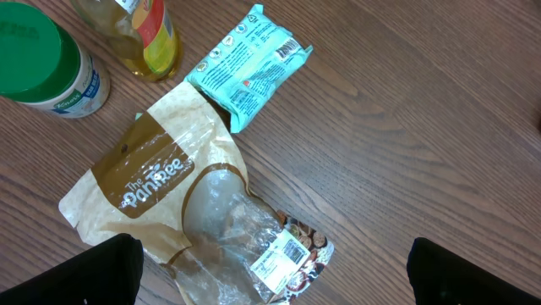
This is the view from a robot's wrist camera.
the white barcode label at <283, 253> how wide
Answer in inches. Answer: about 1.9 in
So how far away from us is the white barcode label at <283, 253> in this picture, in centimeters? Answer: about 25.4 cm
